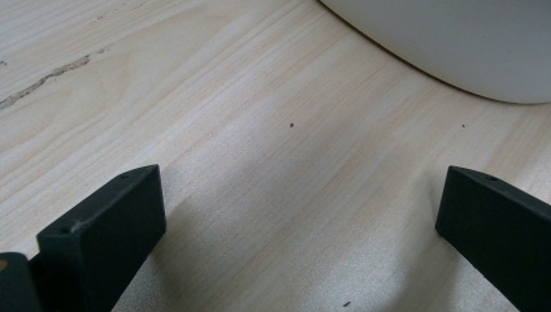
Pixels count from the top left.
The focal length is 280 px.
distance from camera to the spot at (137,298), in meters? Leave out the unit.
0.09
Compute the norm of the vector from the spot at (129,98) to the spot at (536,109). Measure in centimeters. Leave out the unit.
18
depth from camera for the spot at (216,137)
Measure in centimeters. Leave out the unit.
11
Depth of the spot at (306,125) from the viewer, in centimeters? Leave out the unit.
12
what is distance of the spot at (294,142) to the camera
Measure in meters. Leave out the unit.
0.11
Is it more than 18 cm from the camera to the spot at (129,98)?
no
